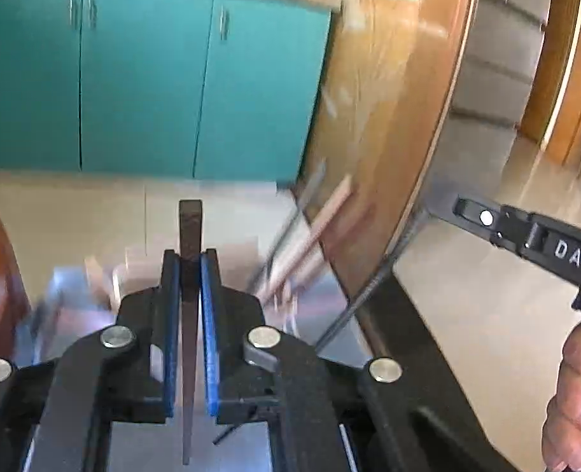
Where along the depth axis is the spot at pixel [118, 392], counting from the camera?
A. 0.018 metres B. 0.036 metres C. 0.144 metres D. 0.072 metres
D
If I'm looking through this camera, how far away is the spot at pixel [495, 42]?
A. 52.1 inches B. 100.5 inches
A
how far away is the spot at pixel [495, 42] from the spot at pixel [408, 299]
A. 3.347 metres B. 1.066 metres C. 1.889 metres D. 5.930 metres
B
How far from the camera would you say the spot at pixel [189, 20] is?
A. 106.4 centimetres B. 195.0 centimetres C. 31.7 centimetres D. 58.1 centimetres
A
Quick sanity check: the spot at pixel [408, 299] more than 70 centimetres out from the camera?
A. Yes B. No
A
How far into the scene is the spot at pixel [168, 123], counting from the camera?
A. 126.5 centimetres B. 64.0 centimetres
A
